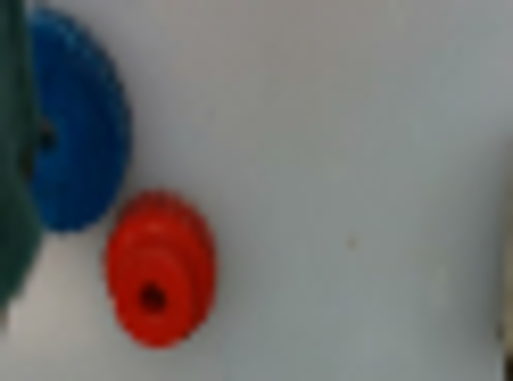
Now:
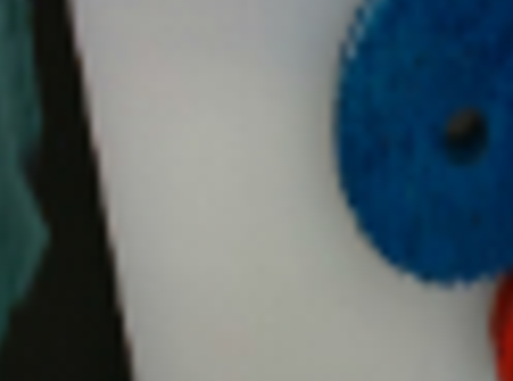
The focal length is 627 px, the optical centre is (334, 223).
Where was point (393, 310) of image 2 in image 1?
out of view
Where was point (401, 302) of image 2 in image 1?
out of view
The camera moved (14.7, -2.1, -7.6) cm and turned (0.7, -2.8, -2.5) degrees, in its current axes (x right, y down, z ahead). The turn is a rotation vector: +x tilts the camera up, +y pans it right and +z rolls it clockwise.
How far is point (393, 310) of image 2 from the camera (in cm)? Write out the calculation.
Match in image 1: out of view, so can't triangulate
Estimated depth ~ 31.3 cm
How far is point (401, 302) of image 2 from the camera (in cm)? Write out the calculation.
Match in image 1: out of view, so can't triangulate
Estimated depth ~ 31.1 cm
